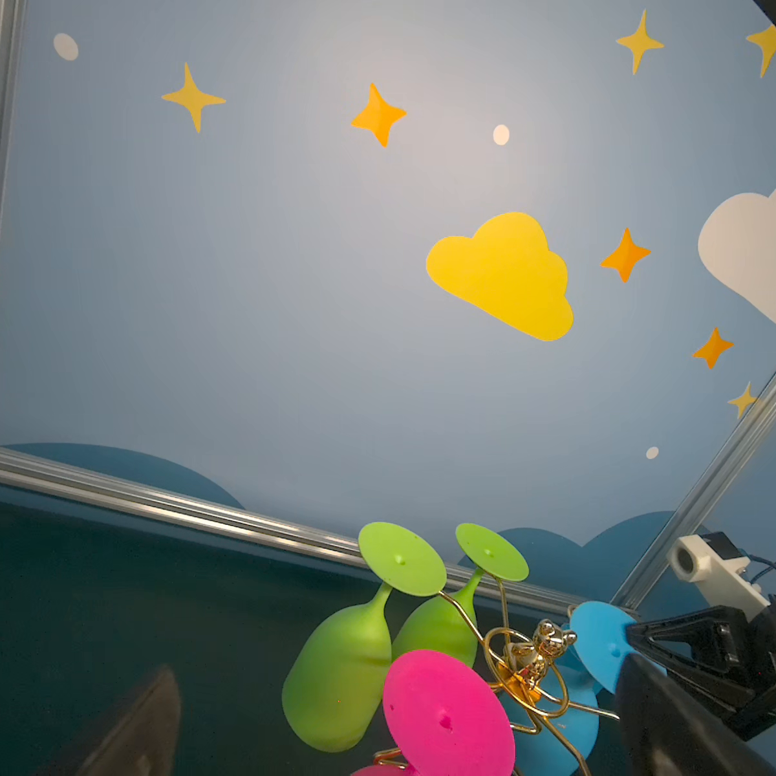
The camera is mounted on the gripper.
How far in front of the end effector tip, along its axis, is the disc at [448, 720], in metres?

Estimated 0.083 metres.

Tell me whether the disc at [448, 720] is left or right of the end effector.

Going by the photo, right.

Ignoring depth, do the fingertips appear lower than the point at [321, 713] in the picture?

No.

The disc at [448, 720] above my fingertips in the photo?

No.

